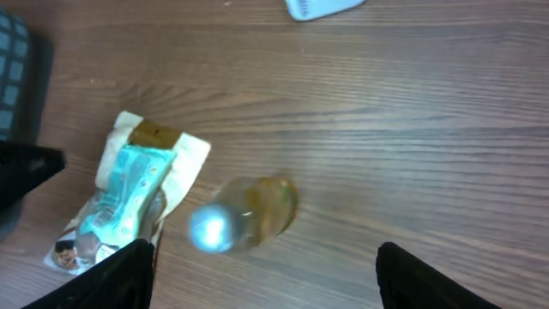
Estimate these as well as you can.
Side offset from my fingertips to the bottle located at (x=244, y=215)? I need it in cm.
1.9 to the left
distance camera the bottle located at (x=244, y=215)
I need it in cm.
18.9
